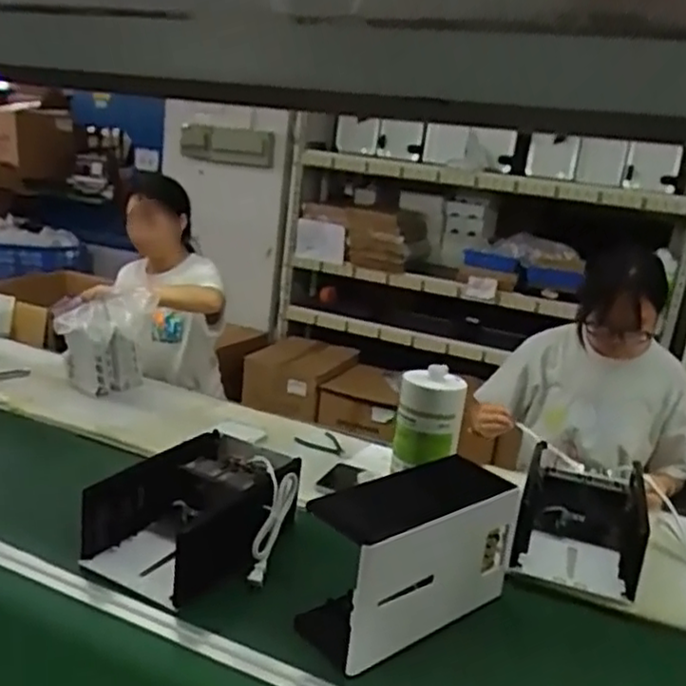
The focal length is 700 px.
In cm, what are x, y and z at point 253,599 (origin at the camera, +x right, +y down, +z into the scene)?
(-13.9, 39.6, 107.9)

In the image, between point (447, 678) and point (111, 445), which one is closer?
point (447, 678)

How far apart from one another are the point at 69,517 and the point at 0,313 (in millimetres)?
982

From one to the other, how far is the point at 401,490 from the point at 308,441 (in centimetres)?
68.0

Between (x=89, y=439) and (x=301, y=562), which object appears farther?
(x=89, y=439)

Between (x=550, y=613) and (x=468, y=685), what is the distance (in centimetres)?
20.3

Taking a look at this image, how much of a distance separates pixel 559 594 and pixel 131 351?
1.26 meters

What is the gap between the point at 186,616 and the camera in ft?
3.43

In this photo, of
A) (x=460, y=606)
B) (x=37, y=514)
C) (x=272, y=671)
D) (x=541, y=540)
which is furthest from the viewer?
(x=37, y=514)

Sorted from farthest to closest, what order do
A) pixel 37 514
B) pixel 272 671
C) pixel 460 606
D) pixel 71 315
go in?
1. pixel 71 315
2. pixel 37 514
3. pixel 460 606
4. pixel 272 671

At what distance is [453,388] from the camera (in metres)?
1.38

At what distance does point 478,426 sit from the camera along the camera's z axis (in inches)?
63.96

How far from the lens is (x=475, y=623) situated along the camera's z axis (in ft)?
3.67

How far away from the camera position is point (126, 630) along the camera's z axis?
101.6 centimetres

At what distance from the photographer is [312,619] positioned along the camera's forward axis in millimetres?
1042

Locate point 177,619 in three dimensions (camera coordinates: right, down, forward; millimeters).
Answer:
(-244, 408, 1028)

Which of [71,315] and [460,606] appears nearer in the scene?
[460,606]

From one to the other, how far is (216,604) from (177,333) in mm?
1131

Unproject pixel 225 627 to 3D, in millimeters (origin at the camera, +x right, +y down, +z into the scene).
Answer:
(-174, 421, 1033)

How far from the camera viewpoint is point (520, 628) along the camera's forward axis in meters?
1.11

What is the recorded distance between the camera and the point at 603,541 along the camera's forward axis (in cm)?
138.1

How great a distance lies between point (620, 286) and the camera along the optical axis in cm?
150.0

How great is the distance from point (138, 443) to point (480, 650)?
883 mm
